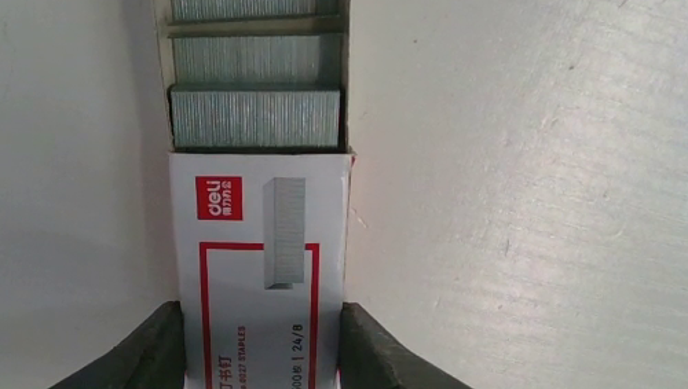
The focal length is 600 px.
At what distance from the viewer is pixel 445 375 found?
9.6 cm

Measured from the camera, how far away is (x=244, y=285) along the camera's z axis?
129mm

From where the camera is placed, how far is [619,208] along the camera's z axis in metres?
0.152

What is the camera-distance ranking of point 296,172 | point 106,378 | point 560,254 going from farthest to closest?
point 560,254 > point 296,172 > point 106,378

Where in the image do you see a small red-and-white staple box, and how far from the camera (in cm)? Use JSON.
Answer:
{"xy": [259, 271], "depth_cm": 12.9}

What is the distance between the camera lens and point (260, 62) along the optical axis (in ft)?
0.401

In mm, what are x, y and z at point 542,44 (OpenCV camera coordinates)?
(42, -32, 138)

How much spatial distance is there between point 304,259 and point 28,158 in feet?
0.223

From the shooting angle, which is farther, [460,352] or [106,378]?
[460,352]

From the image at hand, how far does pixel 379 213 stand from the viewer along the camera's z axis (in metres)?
0.145

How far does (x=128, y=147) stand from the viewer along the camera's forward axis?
132 millimetres

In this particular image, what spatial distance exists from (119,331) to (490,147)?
0.102 m

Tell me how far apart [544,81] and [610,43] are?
0.016 m

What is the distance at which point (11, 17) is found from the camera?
12.1 cm

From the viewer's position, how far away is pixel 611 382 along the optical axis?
168 millimetres

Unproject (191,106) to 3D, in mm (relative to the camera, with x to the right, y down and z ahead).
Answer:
(-31, -18, 120)

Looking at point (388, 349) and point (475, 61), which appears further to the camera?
point (475, 61)

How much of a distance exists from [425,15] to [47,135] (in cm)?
8.8
